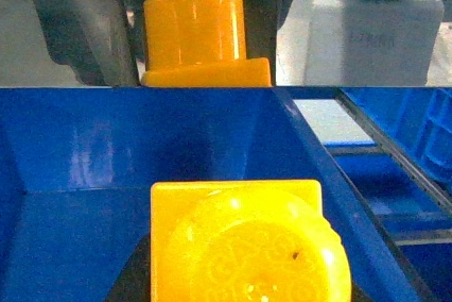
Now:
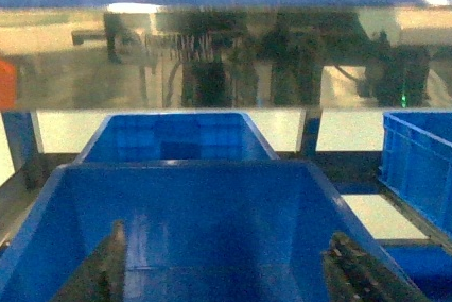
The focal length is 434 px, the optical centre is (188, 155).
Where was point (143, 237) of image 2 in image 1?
[86, 157]
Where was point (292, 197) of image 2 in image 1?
[250, 112]
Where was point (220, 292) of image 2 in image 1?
hidden
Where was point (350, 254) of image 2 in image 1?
on the gripper
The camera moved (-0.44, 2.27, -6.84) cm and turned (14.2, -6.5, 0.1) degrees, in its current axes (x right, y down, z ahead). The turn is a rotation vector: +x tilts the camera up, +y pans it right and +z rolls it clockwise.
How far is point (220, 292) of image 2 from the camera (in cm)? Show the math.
Same point in image 1: hidden, so can't triangulate
Depth ≈ 60.2 cm
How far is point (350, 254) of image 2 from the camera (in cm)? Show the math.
Same point in image 1: it moves with the camera, so can't triangulate
Depth ≈ 8.8 cm
